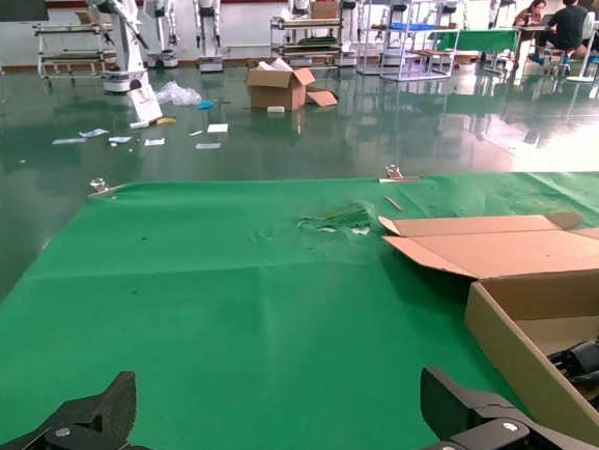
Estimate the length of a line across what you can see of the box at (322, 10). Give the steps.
Real span ~ 31.3 cm
Edges: (312, 10), (338, 10)
Span in pixels = 338 - 312 = 26 px
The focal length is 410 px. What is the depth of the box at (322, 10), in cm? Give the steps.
Depth = focal length * real span / span in pixels = 410 * 31.3 / 26 = 493.6 cm
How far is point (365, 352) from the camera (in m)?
0.398
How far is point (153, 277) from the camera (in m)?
0.520
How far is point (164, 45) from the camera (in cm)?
536.8
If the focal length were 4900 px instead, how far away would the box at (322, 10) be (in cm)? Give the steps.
Depth = focal length * real span / span in pixels = 4900 * 31.3 / 26 = 5898.8 cm
